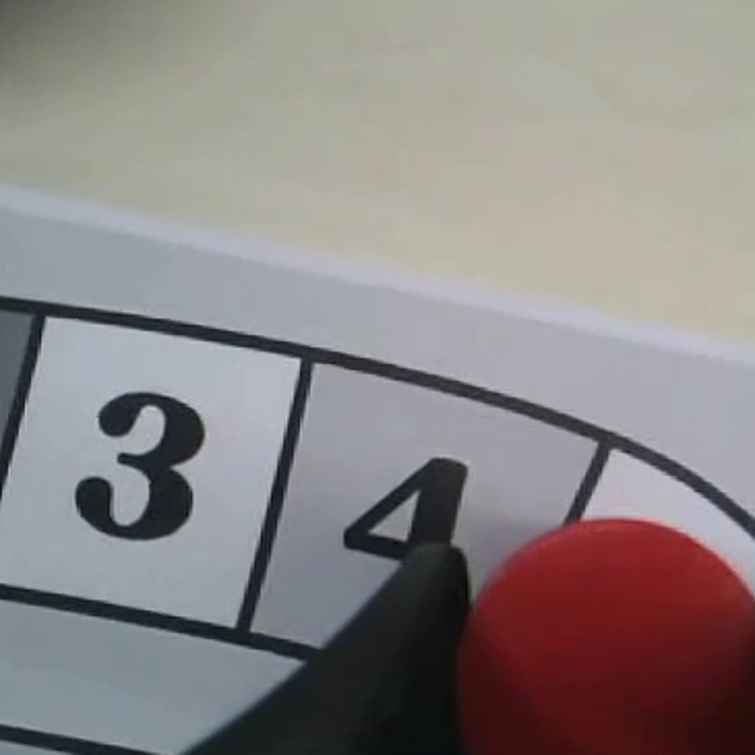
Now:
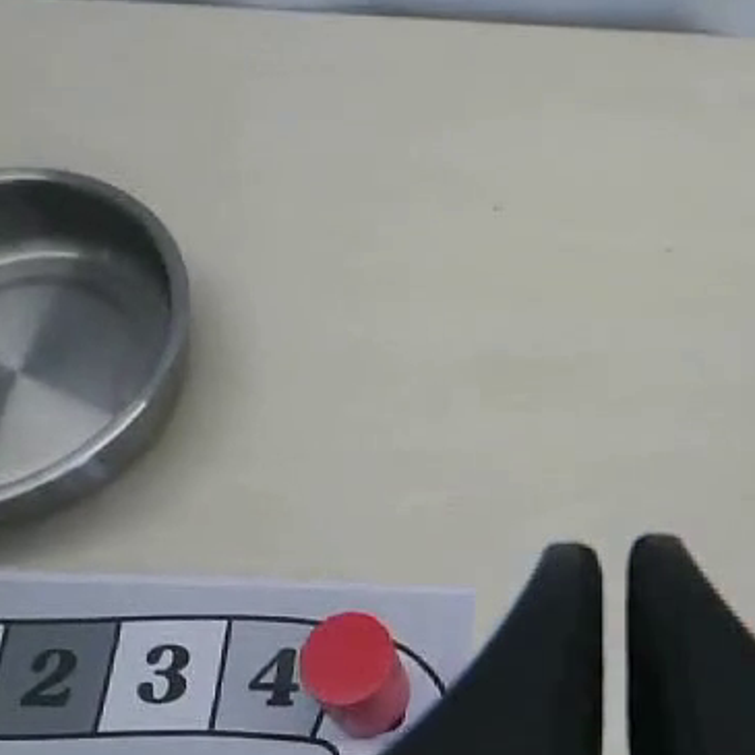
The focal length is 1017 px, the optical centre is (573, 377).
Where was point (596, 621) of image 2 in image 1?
on the gripper
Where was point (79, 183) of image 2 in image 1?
out of view
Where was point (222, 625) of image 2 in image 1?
[288, 369]
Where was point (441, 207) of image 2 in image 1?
out of view
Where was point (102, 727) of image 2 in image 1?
out of view
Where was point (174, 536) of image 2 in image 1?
[187, 117]
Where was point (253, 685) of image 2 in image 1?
[354, 537]
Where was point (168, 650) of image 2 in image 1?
[154, 408]
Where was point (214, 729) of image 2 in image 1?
[250, 629]
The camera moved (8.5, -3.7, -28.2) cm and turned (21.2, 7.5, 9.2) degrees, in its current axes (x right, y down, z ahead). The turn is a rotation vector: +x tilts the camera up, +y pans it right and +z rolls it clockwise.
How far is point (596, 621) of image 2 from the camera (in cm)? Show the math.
Same point in image 1: it moves with the camera, so can't triangulate
Depth ≈ 9.9 cm
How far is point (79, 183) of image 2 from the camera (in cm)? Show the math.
Same point in image 1: out of view, so can't triangulate
Depth ≈ 49.3 cm
